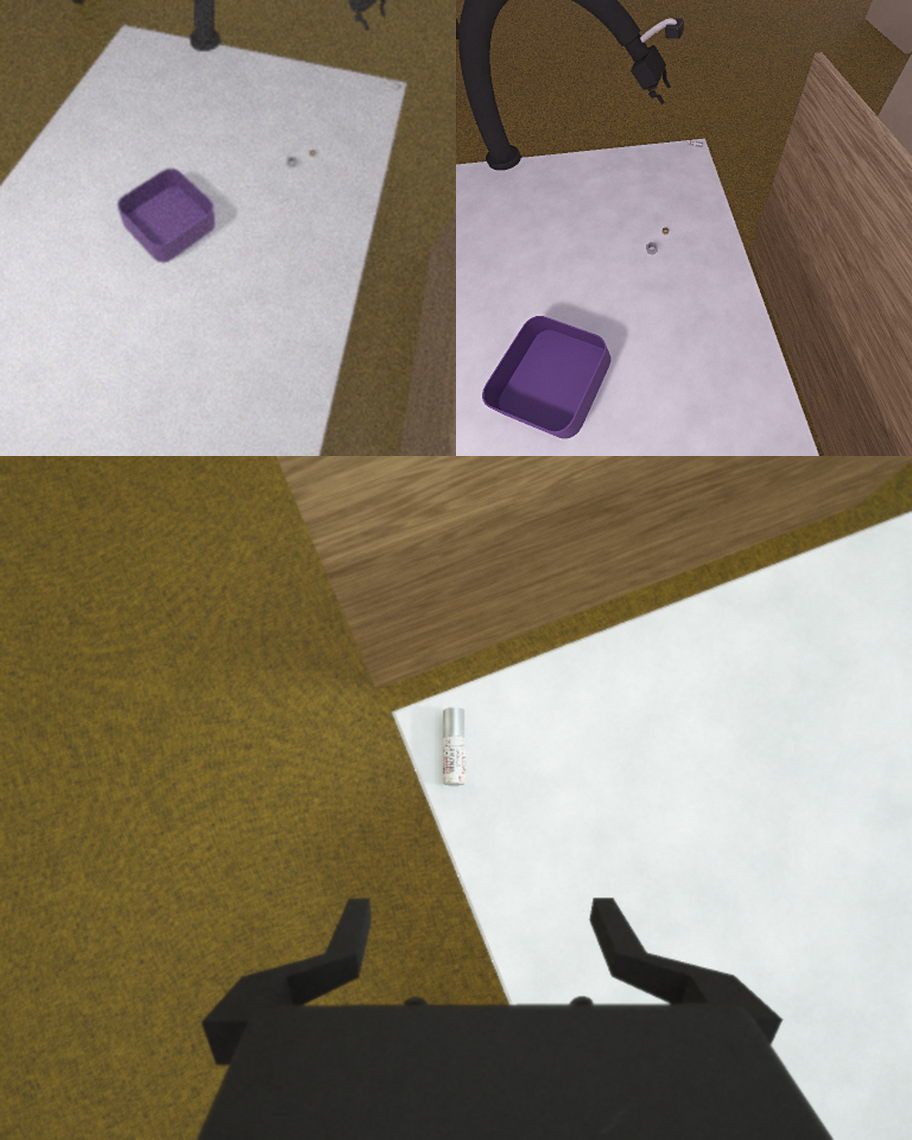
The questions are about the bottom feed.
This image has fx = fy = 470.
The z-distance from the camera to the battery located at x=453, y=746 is 30.4 cm.
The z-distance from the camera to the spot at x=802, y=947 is 31.2 cm.
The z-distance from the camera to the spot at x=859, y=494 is 109.8 cm.
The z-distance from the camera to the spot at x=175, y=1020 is 100.2 cm.
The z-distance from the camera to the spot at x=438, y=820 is 31.3 cm.
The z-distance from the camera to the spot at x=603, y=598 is 108.8 cm.
